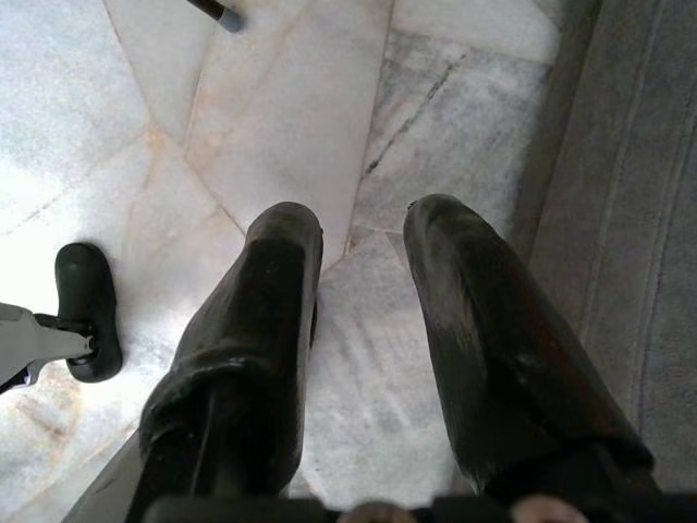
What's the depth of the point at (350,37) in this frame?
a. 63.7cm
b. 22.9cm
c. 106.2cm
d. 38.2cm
a

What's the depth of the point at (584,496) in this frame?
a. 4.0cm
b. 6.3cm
b

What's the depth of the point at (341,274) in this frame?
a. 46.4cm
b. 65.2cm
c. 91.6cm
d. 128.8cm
b

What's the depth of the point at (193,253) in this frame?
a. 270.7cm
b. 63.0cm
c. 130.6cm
b

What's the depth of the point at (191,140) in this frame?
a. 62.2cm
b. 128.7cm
a

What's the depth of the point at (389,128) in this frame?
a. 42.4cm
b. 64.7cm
b

